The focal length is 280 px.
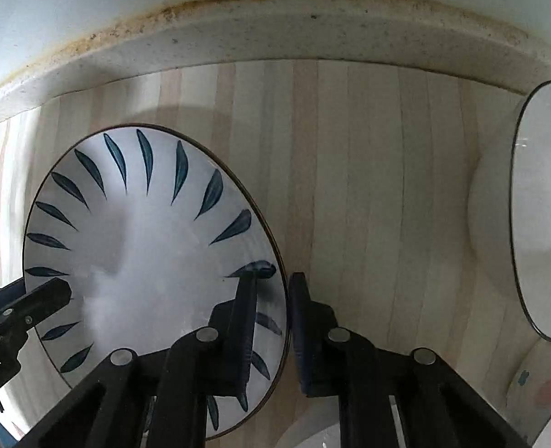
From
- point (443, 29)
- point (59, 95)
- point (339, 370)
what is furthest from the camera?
point (59, 95)

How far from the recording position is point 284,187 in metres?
0.153

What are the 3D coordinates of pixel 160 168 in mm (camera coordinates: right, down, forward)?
(-62, -29, 140)

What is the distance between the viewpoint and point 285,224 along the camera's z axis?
154mm

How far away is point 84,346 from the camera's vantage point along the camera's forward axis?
6.06 inches

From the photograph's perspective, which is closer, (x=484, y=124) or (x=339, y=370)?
(x=339, y=370)

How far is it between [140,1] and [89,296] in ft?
0.624

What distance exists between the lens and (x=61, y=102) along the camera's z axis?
17.8 centimetres

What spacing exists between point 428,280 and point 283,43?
6.14 inches

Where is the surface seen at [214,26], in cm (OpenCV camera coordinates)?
(-3.2, -10.3, 11.8)

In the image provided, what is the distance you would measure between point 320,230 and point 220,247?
0.054 meters

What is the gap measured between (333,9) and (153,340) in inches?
8.29

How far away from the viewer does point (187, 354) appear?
6.8cm

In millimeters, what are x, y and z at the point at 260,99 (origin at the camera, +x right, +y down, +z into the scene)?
(-8, -72, 152)

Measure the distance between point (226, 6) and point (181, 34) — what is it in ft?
0.101

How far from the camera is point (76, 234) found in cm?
15.6

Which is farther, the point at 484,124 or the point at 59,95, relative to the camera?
the point at 59,95

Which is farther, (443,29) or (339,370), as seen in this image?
(443,29)

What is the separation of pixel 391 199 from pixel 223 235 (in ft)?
0.300

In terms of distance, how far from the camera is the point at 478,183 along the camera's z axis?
120mm

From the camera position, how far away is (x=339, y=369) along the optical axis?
0.228 feet

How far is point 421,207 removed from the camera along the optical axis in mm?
141

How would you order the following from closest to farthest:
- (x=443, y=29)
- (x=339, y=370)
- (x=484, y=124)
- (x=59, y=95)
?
(x=339, y=370), (x=443, y=29), (x=484, y=124), (x=59, y=95)
